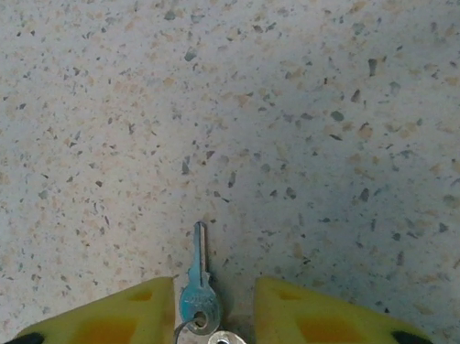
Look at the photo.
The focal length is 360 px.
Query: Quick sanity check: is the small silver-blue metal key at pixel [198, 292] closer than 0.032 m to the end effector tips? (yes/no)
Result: Yes.
